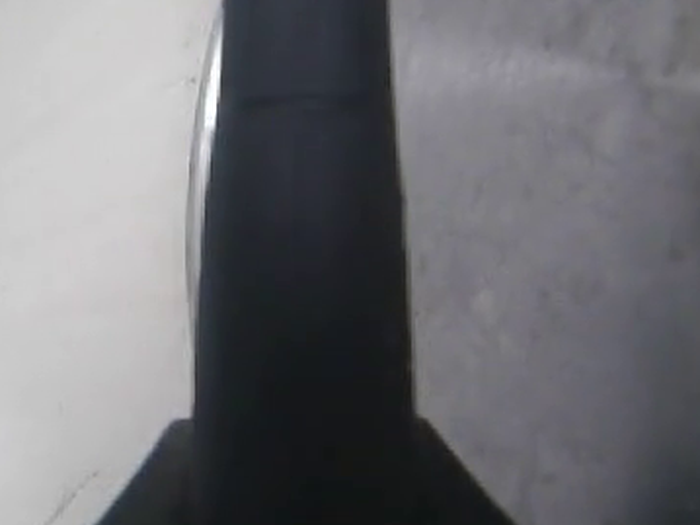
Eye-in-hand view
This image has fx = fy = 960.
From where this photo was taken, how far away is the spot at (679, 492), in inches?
4.7

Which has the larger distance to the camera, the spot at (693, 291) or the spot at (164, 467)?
spot at (693, 291)

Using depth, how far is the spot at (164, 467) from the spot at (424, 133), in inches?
3.4

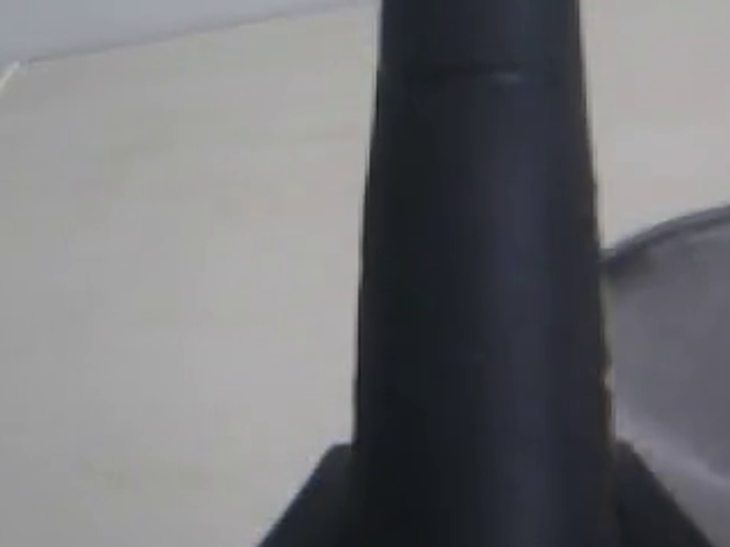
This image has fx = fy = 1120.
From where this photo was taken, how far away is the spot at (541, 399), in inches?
3.3

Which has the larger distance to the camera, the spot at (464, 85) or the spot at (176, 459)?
spot at (176, 459)

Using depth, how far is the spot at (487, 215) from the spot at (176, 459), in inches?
15.6

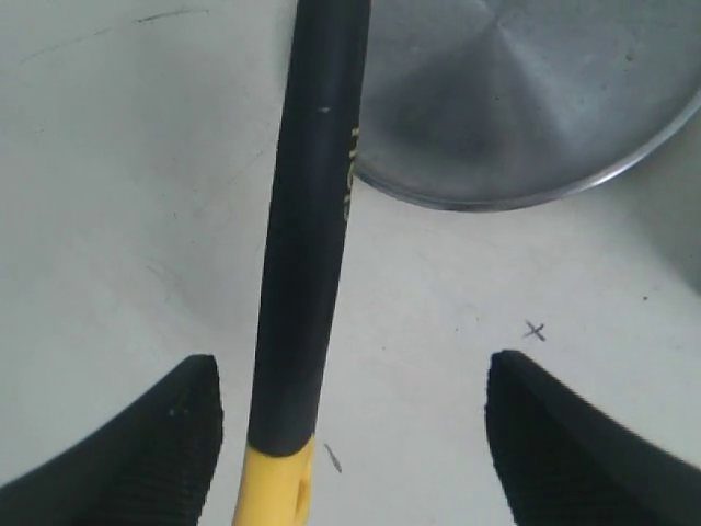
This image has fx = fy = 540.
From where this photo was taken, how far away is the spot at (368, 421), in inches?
9.6

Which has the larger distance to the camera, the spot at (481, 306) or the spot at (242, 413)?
spot at (242, 413)

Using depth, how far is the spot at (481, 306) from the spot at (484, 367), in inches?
1.0

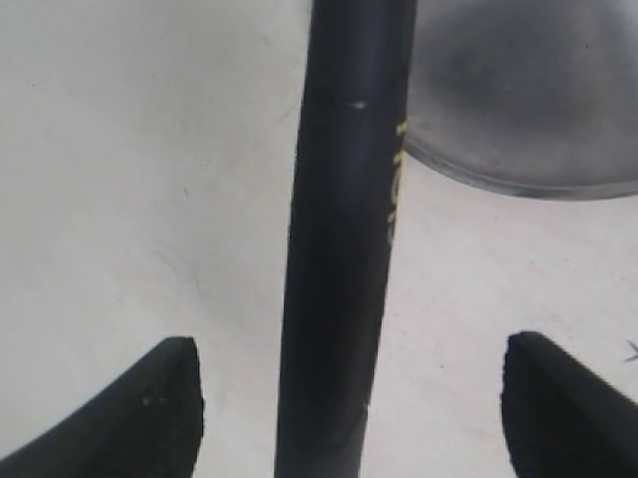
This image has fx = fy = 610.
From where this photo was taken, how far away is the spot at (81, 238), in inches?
13.4

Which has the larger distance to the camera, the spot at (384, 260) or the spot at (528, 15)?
spot at (528, 15)

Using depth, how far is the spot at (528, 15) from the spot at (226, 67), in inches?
5.8

